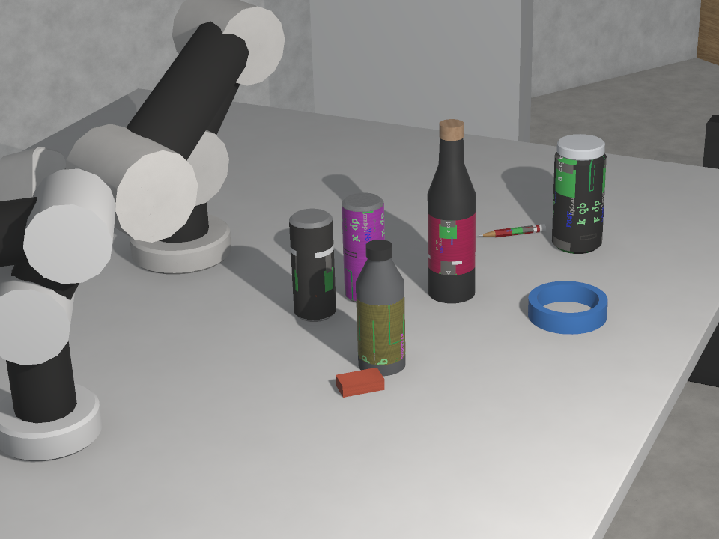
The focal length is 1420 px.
[request] Tell me the distance between the camera and the can at pixel (358, 232). [feet]
[reply] 6ft
[request] what's the real distance the surface at (530, 63) to the pencil at pixel (516, 230)
[feet]
[reply] 5ft
[request] closer to camera: the surface at (337, 530) or the pencil at pixel (516, 230)?
[reply] the surface at (337, 530)
[request] Is the camera more than 3ft away from the surface at (103, 201)? Write 1 for yes and 0 for no.
[reply] 1
[request] Say which is nearer to the lens: the surface at (601, 305) or the surface at (2, 324).
[reply] the surface at (2, 324)
[request] Okay, the surface at (188, 267) versus the surface at (530, 63): which one's closer to the camera?
[reply] the surface at (188, 267)
[request] Give the depth of the bottle at pixel (451, 221) relative to the camera. [feet]
[reply] 6ft
